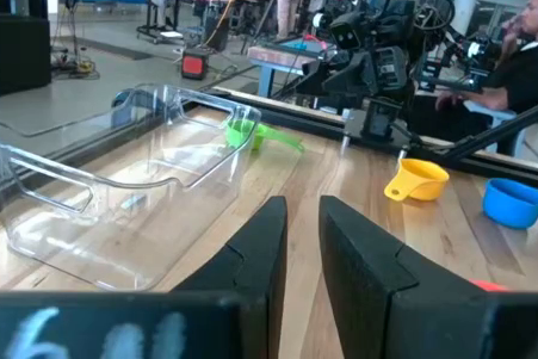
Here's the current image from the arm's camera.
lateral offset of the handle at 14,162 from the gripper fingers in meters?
left by 0.203 m
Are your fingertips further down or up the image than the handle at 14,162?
down
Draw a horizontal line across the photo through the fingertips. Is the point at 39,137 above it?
yes
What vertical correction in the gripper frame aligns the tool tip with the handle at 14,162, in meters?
down by 0.054 m
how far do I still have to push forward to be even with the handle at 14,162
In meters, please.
approximately 0.170 m
